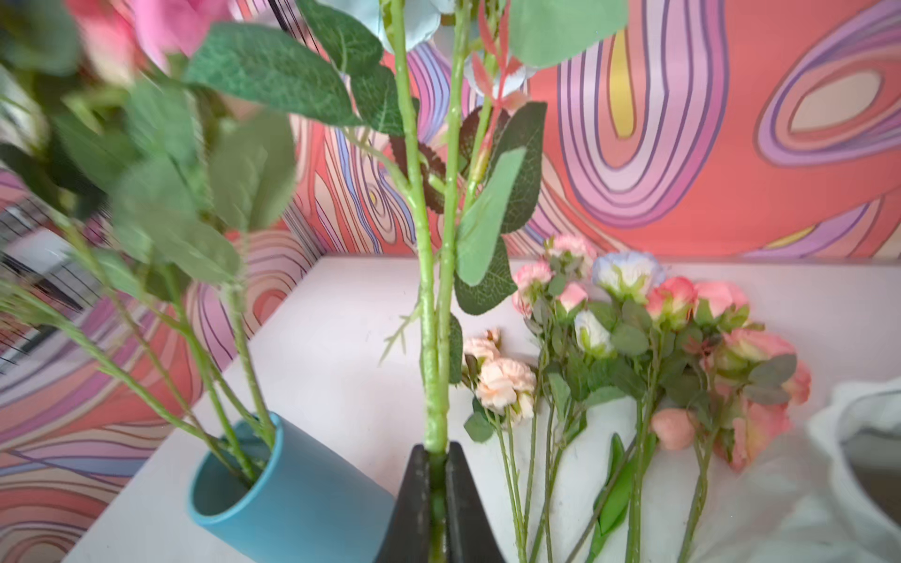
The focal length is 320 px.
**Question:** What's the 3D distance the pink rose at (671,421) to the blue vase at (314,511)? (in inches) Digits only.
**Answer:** 13.5

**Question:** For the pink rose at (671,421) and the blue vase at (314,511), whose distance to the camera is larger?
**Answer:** pink rose

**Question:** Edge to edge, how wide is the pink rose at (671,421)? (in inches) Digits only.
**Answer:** 1.4

